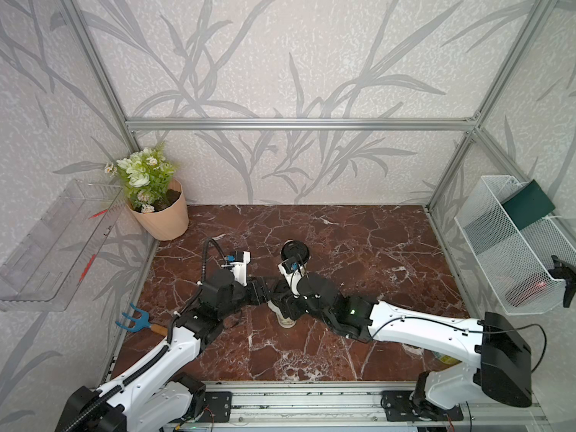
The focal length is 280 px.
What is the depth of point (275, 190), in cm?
121.5
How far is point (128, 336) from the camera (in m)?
0.880
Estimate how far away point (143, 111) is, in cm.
94.2
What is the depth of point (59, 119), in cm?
71.4
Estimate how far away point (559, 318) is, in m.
0.701
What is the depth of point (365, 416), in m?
0.743
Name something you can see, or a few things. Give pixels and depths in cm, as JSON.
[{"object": "dark green card", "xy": [529, 204], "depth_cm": 73.9}, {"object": "potted white flower plant", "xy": [157, 198], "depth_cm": 105.7}, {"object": "blue plastic fork clip", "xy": [142, 323], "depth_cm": 90.2}]
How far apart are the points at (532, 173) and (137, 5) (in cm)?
114.6
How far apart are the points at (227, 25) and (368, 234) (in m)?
0.841
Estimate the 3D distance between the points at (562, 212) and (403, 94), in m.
0.542
